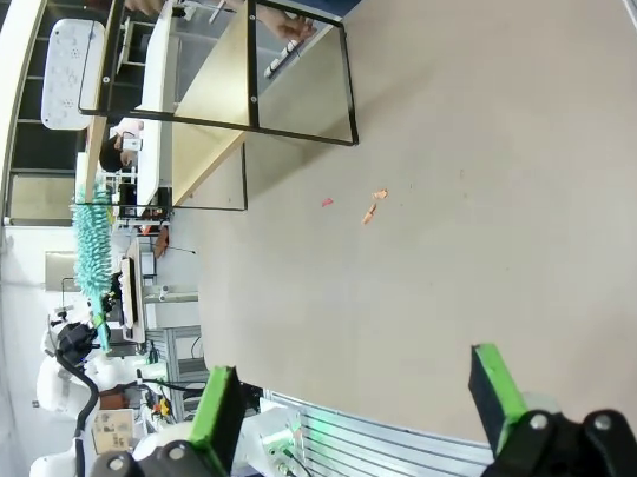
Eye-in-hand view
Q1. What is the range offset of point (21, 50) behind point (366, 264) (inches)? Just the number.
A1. 140.1

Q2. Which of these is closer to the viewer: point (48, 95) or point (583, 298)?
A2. point (583, 298)

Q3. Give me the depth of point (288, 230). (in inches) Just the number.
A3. 29.2

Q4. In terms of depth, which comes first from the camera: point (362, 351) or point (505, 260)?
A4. point (505, 260)

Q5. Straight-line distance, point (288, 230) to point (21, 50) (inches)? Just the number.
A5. 220.8

